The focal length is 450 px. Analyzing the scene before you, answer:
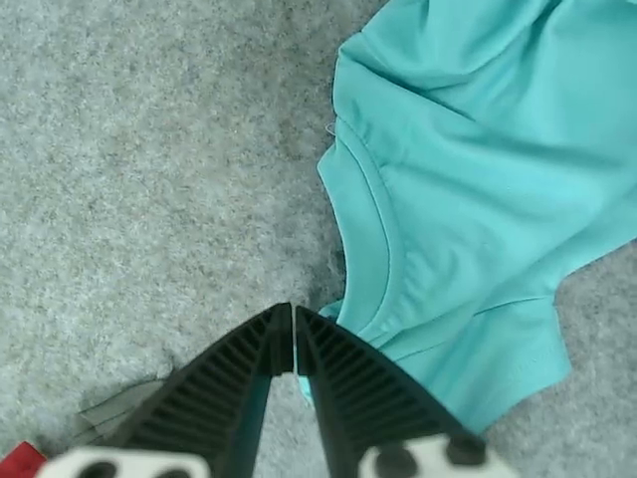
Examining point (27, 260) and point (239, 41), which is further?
point (27, 260)

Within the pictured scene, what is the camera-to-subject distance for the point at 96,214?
0.255 metres

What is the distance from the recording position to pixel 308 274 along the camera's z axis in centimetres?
24.5

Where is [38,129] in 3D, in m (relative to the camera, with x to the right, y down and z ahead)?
(-0.156, -0.062, 0.253)

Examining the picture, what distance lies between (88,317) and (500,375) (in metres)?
0.232

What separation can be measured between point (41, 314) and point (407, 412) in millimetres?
255

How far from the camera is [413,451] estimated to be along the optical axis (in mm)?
75

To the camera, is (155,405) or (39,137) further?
(39,137)

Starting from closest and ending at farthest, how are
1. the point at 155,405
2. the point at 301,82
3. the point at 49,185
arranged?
the point at 155,405
the point at 301,82
the point at 49,185

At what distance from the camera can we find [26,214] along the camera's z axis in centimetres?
26.0

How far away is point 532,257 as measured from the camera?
0.210 metres

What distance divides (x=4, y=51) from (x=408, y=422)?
0.943 feet

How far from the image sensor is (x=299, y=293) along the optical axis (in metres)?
0.247

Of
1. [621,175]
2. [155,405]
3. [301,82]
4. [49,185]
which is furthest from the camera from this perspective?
[49,185]

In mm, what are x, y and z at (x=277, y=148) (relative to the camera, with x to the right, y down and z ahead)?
(-21, -48, 238)

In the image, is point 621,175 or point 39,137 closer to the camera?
point 621,175

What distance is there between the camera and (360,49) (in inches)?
8.18

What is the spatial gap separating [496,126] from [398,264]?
8.0cm

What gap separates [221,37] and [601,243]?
214mm

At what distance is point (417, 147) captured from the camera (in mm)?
212

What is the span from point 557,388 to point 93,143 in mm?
284

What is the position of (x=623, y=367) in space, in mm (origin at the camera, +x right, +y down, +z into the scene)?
(159, 66, 233)

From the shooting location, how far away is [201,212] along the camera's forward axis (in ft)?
0.812
